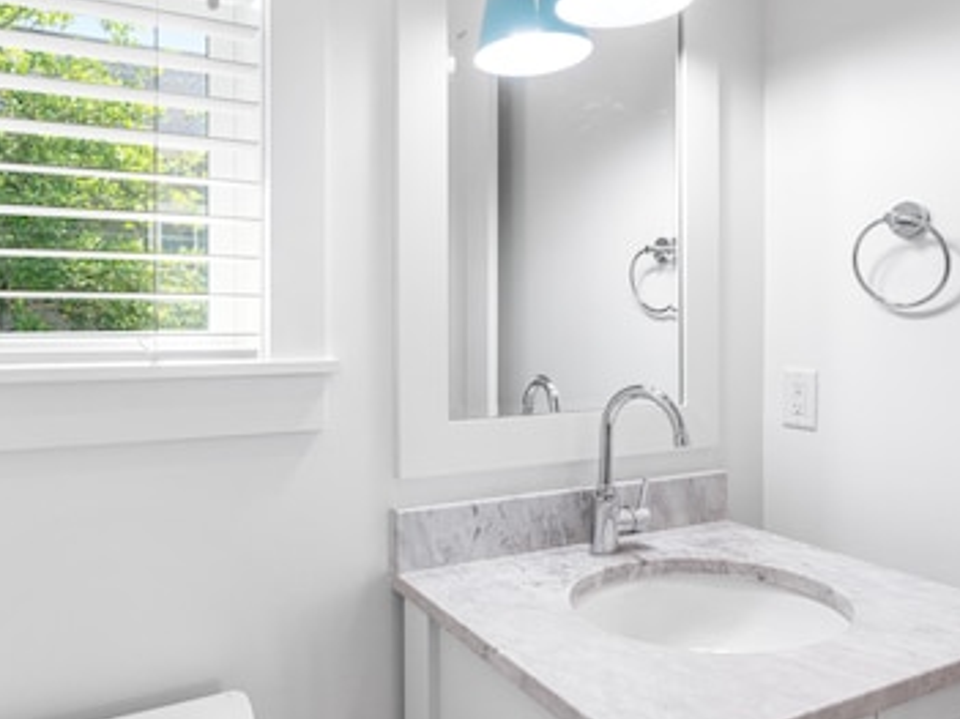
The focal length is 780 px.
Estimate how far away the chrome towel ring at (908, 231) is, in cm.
130.9
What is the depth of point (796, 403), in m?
1.52
